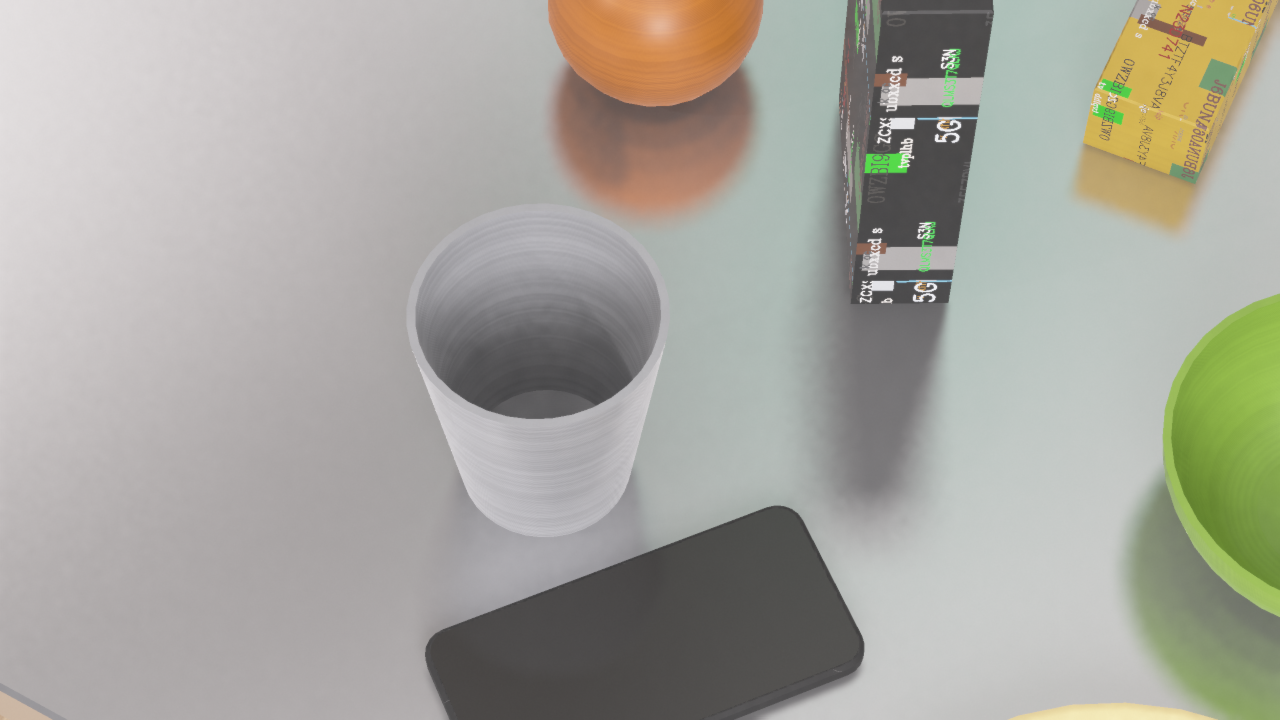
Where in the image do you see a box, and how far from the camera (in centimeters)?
[908, 141], 109.4 centimeters

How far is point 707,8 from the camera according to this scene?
3.862 ft

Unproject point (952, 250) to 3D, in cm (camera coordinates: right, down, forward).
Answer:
(11.5, -4.0, 115.4)

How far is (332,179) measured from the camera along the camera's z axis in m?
1.216

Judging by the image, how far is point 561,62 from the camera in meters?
1.245

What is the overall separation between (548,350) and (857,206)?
0.409 ft

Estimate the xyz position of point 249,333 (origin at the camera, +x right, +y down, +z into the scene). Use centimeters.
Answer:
(-14.7, -1.0, 117.9)

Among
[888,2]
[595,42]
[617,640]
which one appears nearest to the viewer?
[888,2]

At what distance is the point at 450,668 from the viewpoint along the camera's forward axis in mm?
1098

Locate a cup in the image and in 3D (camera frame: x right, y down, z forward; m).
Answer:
(540, 353), at (-0.036, -0.002, 1.145)

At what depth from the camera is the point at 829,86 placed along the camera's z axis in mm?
1239

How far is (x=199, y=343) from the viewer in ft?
3.862

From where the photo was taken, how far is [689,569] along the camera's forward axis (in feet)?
3.669

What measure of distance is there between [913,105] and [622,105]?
0.618ft

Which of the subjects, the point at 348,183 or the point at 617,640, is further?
the point at 348,183

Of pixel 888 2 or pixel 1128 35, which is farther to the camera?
pixel 1128 35

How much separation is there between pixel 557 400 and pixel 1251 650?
10.53 inches

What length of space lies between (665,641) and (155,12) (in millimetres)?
350

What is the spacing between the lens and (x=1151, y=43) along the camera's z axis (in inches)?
47.39
